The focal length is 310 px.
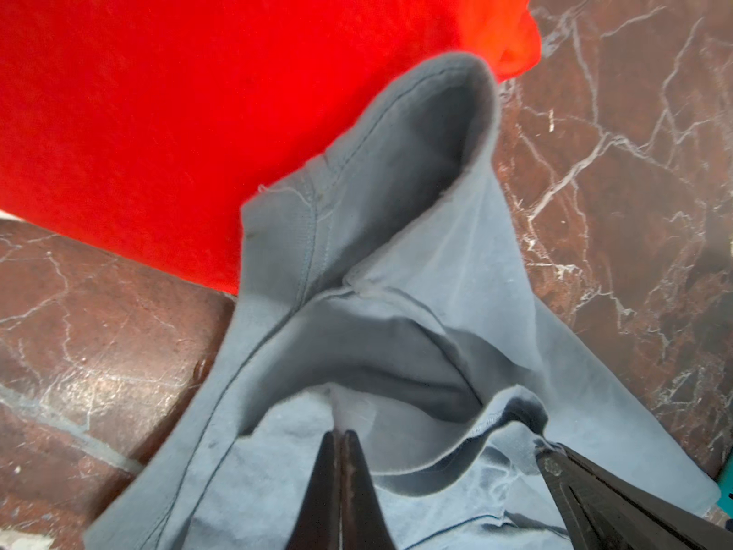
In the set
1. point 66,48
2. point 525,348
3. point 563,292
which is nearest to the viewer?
point 66,48

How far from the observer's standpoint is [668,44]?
0.762 feet

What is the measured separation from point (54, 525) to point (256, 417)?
0.344 ft

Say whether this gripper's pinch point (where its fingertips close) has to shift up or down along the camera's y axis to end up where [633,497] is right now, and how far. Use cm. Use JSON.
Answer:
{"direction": "down", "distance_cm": 5.5}

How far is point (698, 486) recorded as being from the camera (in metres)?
0.391

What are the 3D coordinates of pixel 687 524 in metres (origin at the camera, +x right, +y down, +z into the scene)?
(0.150, 0.109, 0.159)

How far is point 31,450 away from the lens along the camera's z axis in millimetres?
124

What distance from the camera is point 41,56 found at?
0.229 ft

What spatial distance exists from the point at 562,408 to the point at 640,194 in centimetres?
16.8

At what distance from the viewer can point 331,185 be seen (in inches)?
3.96

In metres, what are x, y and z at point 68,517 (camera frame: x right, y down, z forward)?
(-0.143, 0.109, 0.136)

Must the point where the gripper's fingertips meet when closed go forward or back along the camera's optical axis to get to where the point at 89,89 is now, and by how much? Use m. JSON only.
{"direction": "back", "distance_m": 0.019}

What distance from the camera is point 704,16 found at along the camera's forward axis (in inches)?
9.49

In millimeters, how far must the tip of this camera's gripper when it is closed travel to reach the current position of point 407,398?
91

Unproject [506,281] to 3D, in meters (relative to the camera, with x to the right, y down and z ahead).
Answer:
(0.077, 0.003, 0.179)

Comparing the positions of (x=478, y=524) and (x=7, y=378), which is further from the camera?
(x=478, y=524)

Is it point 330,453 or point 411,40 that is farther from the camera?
point 411,40

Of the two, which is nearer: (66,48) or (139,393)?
(66,48)

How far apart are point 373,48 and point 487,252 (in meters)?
0.105

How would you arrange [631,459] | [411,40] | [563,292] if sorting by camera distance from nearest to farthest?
[411,40]
[563,292]
[631,459]

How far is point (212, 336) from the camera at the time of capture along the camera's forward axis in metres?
0.146

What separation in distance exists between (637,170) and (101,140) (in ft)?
1.067

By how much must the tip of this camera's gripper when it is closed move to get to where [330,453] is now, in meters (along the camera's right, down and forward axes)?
(-0.001, -0.007, -0.013)

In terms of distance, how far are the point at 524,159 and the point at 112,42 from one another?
20.9cm

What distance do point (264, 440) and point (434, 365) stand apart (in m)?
0.101

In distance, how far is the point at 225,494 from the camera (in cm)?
15.8

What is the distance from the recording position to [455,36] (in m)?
0.115
